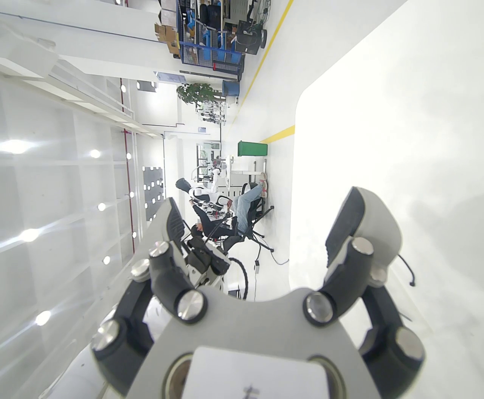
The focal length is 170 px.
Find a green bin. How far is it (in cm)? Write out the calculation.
Location: (246, 149)
Endpoints: (238, 148), (267, 148)
Apparent size = 267 - 238 = 29 px
Physical size: about 47.3 cm
Distance from the camera = focal length * physical size / apparent size = 170 * 47.3 / 29 = 277.3 cm
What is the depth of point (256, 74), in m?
3.322
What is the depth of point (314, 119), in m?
0.411
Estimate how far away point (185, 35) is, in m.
3.903
